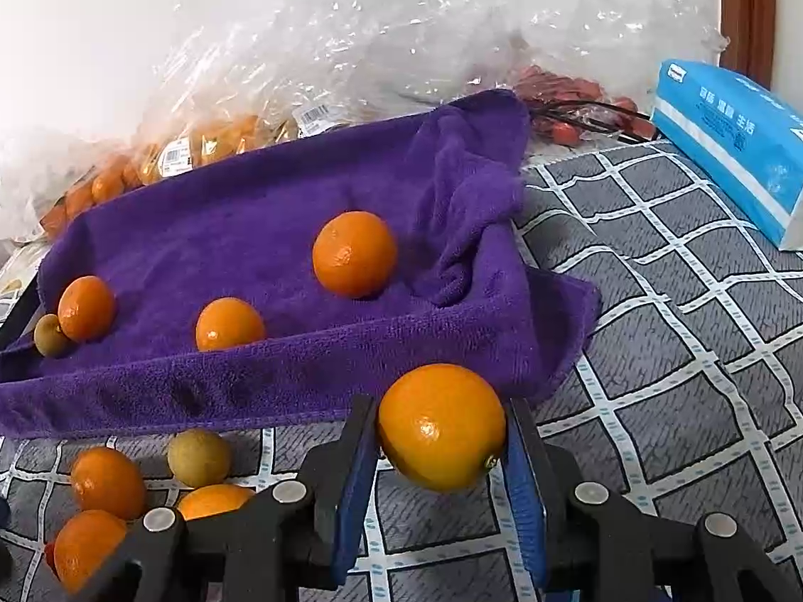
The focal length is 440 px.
Let's figure out how wide the orange at (441,423) is.
Roughly 3.1 cm.

depth from camera for the towel at (232,228)
Roughly 27.6 cm.

